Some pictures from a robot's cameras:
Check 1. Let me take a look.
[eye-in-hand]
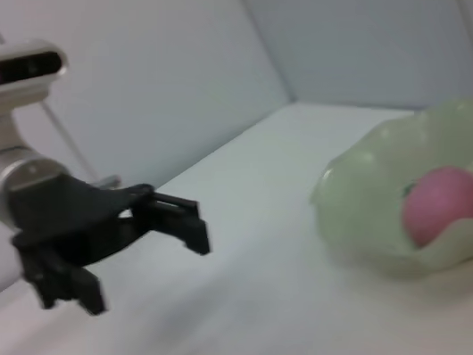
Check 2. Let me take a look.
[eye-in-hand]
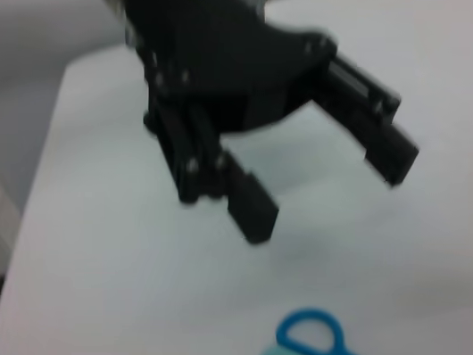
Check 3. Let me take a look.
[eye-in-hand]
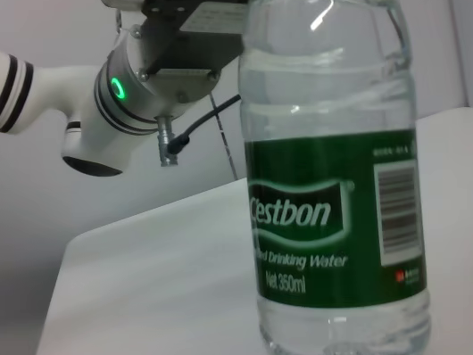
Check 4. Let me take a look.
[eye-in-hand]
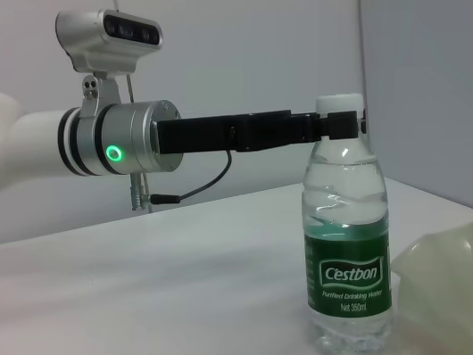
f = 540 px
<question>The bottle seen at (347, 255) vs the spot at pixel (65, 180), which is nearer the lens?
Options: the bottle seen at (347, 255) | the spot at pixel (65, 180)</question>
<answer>the bottle seen at (347, 255)</answer>
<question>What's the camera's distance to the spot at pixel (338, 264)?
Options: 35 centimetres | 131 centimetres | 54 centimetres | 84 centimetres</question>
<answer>35 centimetres</answer>
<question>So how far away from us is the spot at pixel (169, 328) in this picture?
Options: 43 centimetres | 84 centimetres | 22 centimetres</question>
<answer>43 centimetres</answer>
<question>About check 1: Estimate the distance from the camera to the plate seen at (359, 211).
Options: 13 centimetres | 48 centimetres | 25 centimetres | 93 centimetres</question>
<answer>48 centimetres</answer>
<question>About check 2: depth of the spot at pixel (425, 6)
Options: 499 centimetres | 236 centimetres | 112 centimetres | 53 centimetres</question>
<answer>53 centimetres</answer>
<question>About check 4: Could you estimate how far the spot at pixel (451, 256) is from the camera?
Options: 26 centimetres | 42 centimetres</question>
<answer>42 centimetres</answer>
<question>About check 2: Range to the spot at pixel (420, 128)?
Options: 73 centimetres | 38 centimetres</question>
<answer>38 centimetres</answer>
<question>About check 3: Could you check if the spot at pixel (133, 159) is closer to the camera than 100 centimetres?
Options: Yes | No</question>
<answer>Yes</answer>
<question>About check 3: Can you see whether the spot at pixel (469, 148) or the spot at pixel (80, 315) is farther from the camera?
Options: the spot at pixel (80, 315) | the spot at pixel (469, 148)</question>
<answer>the spot at pixel (469, 148)</answer>
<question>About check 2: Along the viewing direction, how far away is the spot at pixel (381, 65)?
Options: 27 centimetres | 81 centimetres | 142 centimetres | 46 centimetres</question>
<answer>46 centimetres</answer>
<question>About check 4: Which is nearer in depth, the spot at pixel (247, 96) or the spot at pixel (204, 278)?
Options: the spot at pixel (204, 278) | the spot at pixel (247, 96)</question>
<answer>the spot at pixel (204, 278)</answer>
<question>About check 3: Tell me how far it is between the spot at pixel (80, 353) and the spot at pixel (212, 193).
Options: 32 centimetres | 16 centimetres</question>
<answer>32 centimetres</answer>
